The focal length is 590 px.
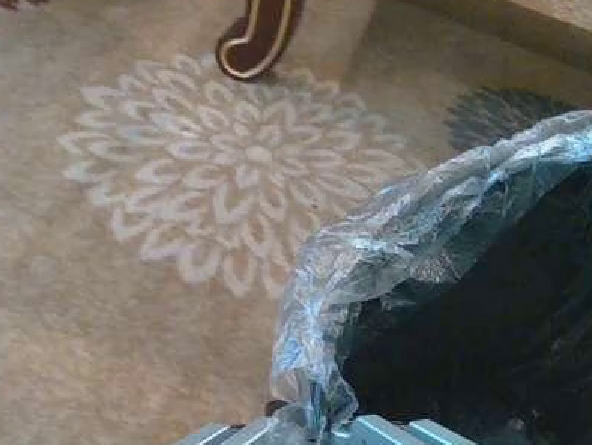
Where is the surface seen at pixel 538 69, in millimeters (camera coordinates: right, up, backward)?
(443, 276, -1127)

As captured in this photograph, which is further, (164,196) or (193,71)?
(193,71)

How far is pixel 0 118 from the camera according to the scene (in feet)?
2.241

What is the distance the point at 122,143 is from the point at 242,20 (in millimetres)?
247

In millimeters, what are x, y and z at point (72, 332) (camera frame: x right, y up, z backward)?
(-200, -99, -519)

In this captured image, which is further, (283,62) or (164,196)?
(283,62)

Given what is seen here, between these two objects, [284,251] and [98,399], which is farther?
[284,251]

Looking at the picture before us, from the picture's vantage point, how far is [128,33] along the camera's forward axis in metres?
0.869

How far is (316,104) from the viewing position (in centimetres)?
85.9

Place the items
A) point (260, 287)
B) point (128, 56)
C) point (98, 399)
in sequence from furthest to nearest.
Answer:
point (128, 56) → point (260, 287) → point (98, 399)

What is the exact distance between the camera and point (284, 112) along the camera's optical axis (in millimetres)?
830

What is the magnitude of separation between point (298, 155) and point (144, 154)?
193mm

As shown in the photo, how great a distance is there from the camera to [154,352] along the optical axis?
20.71 inches

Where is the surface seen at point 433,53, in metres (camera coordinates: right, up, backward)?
(0.236, 0.289, -1.060)

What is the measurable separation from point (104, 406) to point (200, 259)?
188mm

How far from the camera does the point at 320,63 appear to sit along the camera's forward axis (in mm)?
942

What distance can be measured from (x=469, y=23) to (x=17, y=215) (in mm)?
936

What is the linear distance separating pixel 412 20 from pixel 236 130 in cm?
52.0

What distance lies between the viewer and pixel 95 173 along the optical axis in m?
0.662

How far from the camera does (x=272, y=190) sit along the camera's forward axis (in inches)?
28.08

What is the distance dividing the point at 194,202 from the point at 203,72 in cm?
25.9

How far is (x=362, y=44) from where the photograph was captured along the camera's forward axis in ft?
3.339

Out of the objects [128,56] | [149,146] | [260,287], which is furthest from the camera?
[128,56]
